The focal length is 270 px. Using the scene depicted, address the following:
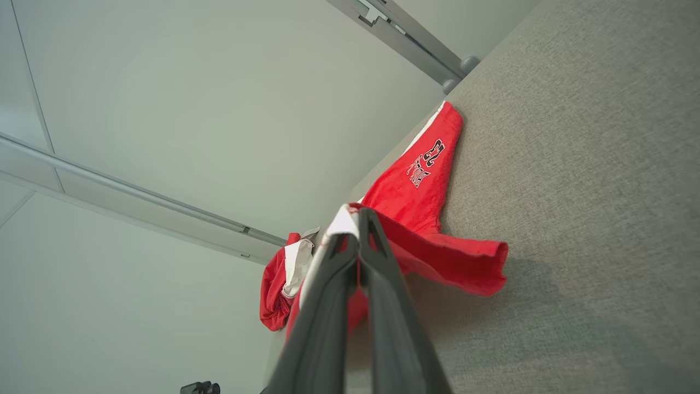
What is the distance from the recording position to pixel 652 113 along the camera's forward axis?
0.153 metres

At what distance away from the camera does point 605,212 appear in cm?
15.8

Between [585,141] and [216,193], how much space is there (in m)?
0.953

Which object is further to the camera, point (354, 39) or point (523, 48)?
point (354, 39)

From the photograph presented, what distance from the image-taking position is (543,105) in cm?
21.9

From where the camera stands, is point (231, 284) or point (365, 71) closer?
point (365, 71)

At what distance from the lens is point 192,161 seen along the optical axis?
0.816 m

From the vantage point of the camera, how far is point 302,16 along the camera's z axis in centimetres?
55.5

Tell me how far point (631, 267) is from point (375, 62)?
592mm

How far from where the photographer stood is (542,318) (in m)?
0.167

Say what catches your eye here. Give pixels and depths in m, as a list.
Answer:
- shorts (426, 197): 0.280 m

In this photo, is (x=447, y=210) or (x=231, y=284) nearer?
(x=447, y=210)

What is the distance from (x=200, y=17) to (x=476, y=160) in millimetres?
628

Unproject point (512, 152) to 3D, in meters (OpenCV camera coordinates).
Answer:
(0.138, -0.036, 0.228)

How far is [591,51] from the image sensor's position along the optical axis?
0.200 m

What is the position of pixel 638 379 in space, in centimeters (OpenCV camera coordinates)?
(13.8, 8.8, 11.9)

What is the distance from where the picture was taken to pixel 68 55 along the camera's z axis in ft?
1.988

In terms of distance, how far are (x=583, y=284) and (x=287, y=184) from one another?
80.9cm
